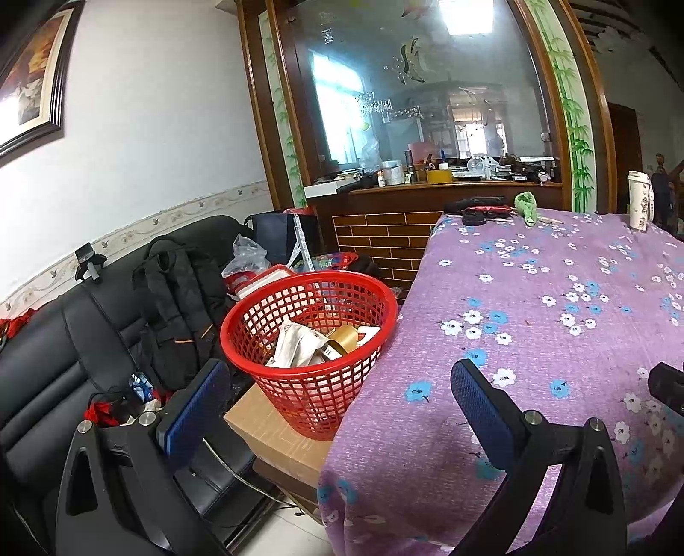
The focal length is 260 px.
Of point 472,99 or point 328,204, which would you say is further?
point 328,204

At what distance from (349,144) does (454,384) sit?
55.82 inches

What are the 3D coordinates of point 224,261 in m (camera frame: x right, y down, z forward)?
(-0.535, -0.104, 1.128)

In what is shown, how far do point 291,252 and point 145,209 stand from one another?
0.789 meters

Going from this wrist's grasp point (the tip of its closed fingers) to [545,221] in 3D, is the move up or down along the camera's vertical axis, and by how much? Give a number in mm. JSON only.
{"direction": "up", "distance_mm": 216}

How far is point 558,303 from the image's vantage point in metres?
0.258

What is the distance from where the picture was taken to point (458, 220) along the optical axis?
65.6 centimetres

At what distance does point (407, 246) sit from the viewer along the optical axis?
113.1 cm

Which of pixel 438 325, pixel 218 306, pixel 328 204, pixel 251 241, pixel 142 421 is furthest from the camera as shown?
pixel 328 204

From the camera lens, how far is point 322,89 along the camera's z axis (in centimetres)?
118.2

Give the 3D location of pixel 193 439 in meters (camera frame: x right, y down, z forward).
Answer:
(-0.049, 0.052, 0.067)

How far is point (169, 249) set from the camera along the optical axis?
70.2cm

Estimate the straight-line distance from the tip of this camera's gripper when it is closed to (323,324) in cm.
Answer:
28.0

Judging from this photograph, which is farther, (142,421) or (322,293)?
(322,293)

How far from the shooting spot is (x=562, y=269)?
12.90 inches

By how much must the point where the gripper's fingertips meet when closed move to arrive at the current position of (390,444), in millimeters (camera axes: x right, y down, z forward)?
(36, 79, 30)

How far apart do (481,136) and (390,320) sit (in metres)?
1.107

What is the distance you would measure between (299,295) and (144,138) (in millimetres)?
1313

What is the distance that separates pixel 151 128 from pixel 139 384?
4.018ft

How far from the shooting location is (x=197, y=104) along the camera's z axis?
1120 millimetres

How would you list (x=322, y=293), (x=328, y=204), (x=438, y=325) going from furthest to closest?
(x=328, y=204)
(x=322, y=293)
(x=438, y=325)

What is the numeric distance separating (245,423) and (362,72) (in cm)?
149.0

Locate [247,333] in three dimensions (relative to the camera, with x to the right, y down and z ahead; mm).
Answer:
(-124, 65, 334)

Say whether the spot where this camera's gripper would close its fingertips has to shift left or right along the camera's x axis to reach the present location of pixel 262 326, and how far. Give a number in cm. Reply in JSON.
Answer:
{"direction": "left", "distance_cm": 11.3}

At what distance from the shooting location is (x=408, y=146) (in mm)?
1078

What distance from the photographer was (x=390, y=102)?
1.041 m

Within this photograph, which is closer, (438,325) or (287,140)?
(438,325)
